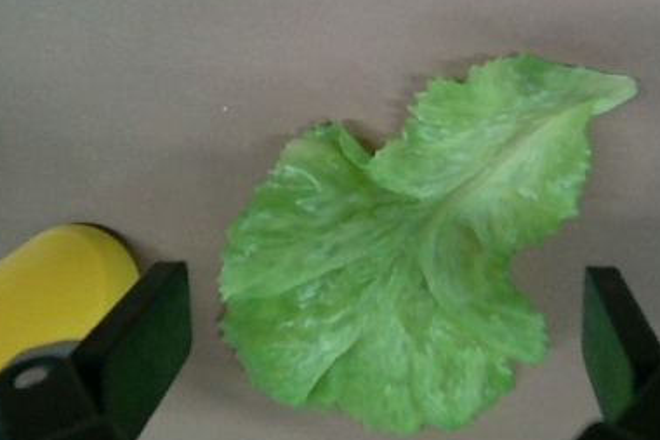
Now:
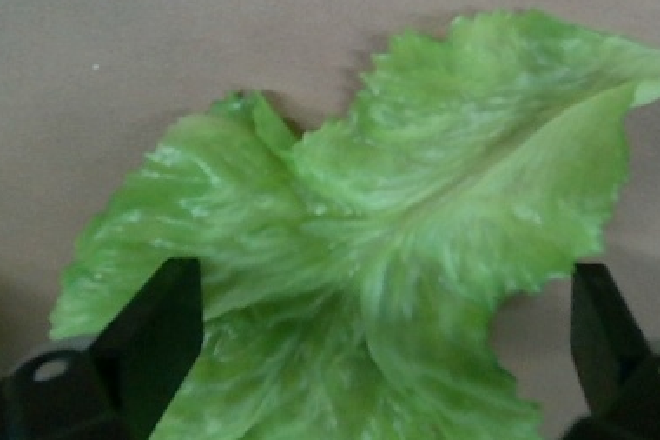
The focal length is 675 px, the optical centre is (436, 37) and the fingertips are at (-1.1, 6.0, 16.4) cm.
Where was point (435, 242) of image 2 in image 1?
[467, 215]
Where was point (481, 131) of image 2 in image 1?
[493, 138]
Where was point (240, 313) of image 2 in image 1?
[337, 272]
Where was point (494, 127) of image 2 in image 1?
[501, 135]
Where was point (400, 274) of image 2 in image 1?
[445, 238]
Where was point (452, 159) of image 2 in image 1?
[475, 158]
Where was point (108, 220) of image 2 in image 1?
[248, 217]
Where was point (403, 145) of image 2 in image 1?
[441, 152]
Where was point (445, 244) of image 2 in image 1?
[474, 216]
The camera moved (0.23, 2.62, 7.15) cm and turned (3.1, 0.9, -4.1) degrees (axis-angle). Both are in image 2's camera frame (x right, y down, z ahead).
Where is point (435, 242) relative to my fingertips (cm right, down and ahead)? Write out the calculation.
In image 1: (467, 215)
Lens distortion: small
Without the rotation = (467, 215) rotated by (-3.1, -0.9, 4.1) degrees = (442, 256)
Disparity in y = 256 − 242 = 14 px
Pixels from centre = 256 − 37 = 219 px
Depth = (focal length × move down − pixels from centre × move ahead) / disparity = (675 × 2.62 − 219 × 7.15) / 14 = (1768.5 − 1565.85) / 14 = 202.65 / 14 = 14.5 cm
Right of the camera = (x − centre x) × depth / focal length = (435 − 436) × 14.5 / 675 = 0.0 cm
Down from the camera = (y − centre y) × depth / focal length = (242 − 37) × 14.5 / 675 = 4.4 cm
From the fingertips = (right, down, depth) − fingertips = (0.0, 4.4, 14.5) − (-1.1, 6.0, 16.4) = (1.1, -1.6, -1.9) cm
Would closing now pinch that exact spot? no
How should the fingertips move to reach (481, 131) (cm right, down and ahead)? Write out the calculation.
In image 1: (493, 138)
Lens distortion: small
Without the rotation = (493, 138) rotated by (-3.1, -0.9, 4.1) degrees = (474, 179)
Disparity in y = 179 − 131 = 48 px
Pixels from centre = 179 − 37 = 142 px
Depth = (focal length × move down − pixels from centre × move ahead) / disparity = (675 × 2.62 − 142 × 7.15) / 48 = (1768.5 − 1015.3) / 48 = 753.2 / 48 = 15.7 cm
Right of the camera = (x − centre x) × depth / focal length = (481 − 436) × 15.7 / 675 = 1.0 cm
Down from the camera = (y − centre y) × depth / focal length = (131 − 37) × 15.7 / 675 = 2.2 cm
From the fingertips = (right, down, depth) − fingertips = (1.0, 2.2, 15.7) − (-1.1, 6.0, 16.4) = (2.1, -3.8, -0.7) cm
Would closing now pinch that exact spot? no
